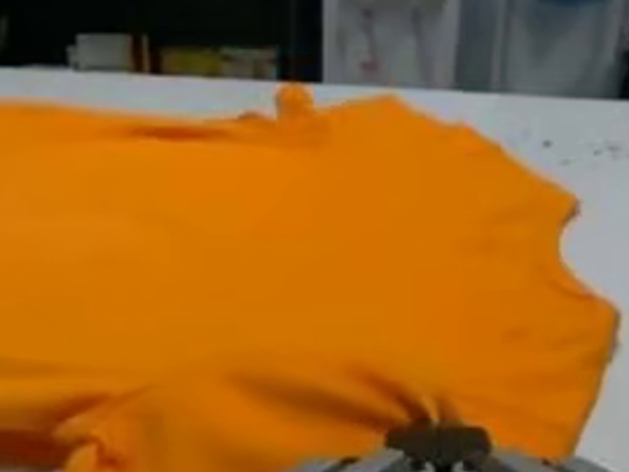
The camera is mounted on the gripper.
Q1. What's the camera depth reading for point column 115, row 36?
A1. about 206 centimeters

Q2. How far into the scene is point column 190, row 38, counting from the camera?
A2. about 213 centimeters

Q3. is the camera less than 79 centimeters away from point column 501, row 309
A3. yes

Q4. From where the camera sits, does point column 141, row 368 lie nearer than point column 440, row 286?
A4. yes

